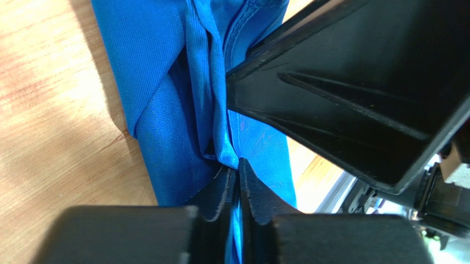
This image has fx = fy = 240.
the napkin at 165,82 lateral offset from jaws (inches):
left 1.2
